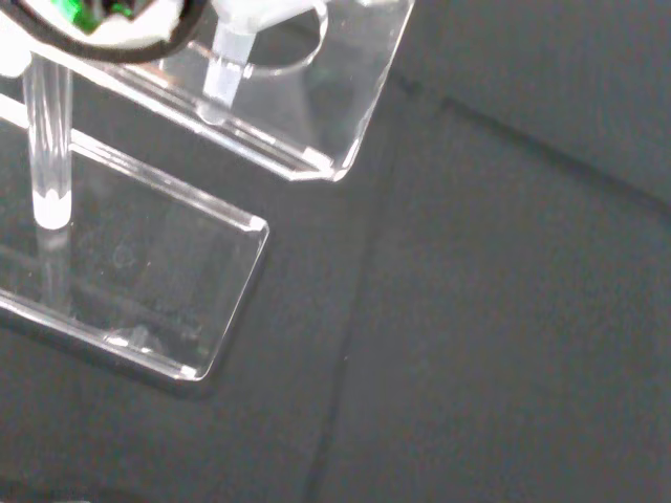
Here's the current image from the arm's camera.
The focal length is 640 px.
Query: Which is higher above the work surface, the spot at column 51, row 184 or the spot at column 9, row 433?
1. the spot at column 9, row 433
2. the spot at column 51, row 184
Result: 2. the spot at column 51, row 184
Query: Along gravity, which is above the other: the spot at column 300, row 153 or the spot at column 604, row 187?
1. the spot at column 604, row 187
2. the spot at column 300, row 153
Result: 2. the spot at column 300, row 153
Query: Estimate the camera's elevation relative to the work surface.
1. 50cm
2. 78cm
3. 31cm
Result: 3. 31cm
